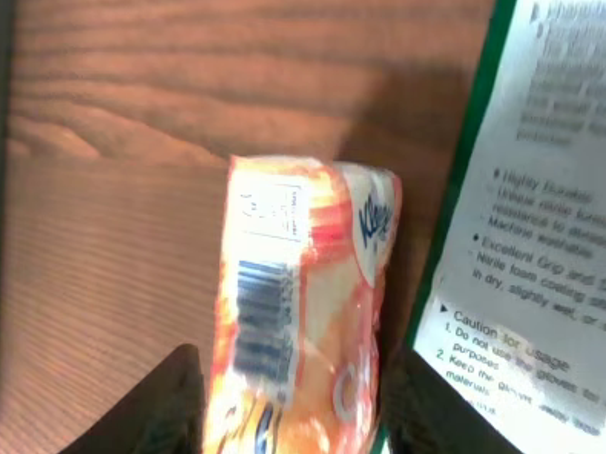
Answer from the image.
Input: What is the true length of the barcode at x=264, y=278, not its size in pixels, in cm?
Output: 2.2 cm
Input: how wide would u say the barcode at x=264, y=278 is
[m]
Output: 0.011 m
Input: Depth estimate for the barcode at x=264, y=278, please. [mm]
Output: 94 mm
